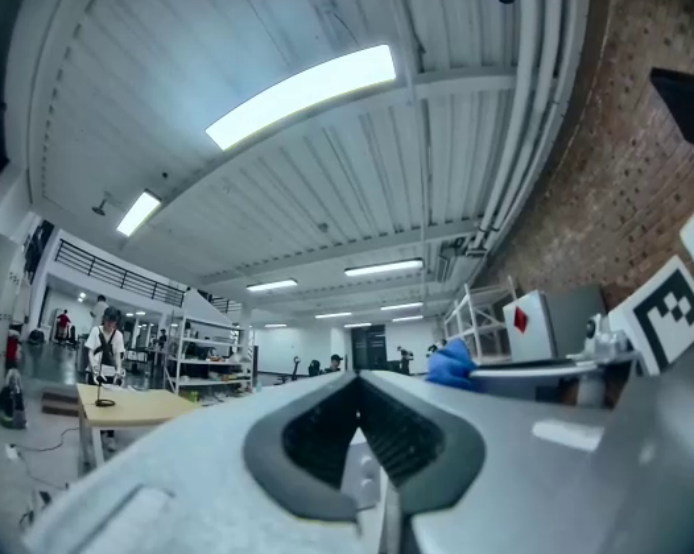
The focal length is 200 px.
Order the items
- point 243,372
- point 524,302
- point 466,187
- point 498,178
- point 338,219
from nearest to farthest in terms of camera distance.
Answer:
point 524,302 → point 498,178 → point 466,187 → point 338,219 → point 243,372

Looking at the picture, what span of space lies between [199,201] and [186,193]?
388mm

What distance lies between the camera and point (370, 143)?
4.711 feet

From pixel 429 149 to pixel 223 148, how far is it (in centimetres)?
161.6

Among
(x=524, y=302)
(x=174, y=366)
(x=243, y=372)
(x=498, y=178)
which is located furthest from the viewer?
(x=243, y=372)

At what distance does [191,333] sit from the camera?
337.5 centimetres

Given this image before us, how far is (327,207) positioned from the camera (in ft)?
7.20

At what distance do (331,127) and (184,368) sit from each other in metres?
4.68

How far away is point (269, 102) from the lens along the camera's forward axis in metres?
0.81

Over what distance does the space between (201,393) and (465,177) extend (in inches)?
226.65

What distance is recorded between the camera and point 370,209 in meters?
2.23

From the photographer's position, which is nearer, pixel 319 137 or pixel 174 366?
pixel 319 137

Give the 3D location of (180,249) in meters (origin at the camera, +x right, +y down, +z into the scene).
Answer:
(-2.890, -0.458, 2.817)

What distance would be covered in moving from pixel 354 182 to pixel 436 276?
293.6 cm

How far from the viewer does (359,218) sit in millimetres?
2392

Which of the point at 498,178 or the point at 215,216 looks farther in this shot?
the point at 215,216

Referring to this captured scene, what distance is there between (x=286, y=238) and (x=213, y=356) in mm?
3167

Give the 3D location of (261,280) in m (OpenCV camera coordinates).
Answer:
(-1.723, 0.070, 3.819)

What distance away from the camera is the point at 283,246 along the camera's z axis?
2.95 m

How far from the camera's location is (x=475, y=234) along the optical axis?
2312 millimetres

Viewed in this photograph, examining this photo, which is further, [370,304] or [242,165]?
[370,304]

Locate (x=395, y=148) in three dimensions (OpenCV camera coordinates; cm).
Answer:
(41.0, -109.9, 148.0)

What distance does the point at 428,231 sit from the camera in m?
2.54
